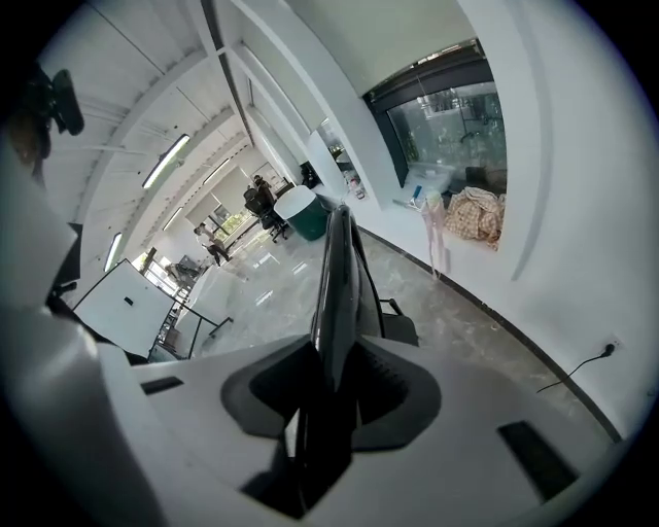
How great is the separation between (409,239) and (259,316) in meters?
1.830

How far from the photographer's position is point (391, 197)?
1.040 metres

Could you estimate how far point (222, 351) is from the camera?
1704 mm

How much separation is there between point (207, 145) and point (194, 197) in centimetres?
166.9

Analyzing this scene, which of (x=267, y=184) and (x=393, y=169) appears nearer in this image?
(x=393, y=169)

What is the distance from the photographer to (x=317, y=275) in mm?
1727

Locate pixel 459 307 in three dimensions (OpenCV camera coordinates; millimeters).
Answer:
(781, 285, 748)

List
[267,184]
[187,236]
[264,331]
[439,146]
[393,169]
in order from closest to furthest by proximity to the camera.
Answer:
[439,146], [393,169], [264,331], [267,184], [187,236]

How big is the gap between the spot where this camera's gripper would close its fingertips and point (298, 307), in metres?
1.531

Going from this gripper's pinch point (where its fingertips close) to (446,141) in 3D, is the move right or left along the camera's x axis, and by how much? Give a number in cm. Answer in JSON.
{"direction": "right", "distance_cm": 65.3}

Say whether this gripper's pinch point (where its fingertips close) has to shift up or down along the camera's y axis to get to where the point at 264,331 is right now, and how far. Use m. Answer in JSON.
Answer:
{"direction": "down", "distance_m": 0.748}

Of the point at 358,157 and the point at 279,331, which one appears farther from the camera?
the point at 279,331

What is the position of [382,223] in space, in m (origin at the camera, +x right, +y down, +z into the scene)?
(0.433, -0.292, 1.210)

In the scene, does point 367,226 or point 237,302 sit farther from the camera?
point 237,302

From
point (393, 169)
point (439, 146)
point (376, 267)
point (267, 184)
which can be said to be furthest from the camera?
point (267, 184)

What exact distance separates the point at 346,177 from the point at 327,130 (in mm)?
727

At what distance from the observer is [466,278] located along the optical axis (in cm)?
67.6

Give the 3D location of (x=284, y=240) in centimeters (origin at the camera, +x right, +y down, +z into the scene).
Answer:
(-89.6, -39.1, 305.0)

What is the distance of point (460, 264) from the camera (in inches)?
26.22

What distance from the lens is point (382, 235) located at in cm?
136.9

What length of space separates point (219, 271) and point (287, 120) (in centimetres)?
324.5

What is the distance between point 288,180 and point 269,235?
1.501m

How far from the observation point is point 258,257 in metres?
3.215

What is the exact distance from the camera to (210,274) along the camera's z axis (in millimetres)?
2736

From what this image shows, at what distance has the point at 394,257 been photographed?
129.1 cm

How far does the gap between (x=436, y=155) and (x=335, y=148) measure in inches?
61.58

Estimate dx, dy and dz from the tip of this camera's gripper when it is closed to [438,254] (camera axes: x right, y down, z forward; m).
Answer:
(0.639, -0.082, 0.689)
